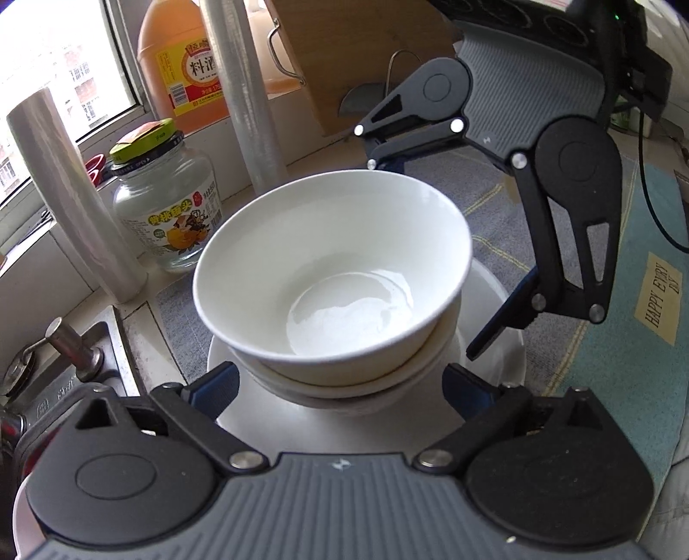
What's the distance from my viewpoint to the spot at pixel (389, 222)?
Answer: 0.148 m.
Can you tell how far the spot at pixel (355, 222) is from the camera?
Answer: 0.155 m.
If you measured from the camera, how much farther would the spot at pixel (417, 138) be than the spot at pixel (587, 154)?
Answer: 0.061 m.
By what amount is the spot at pixel (72, 385) deeper than the spot at pixel (376, 203)?
Answer: 0.078 m.
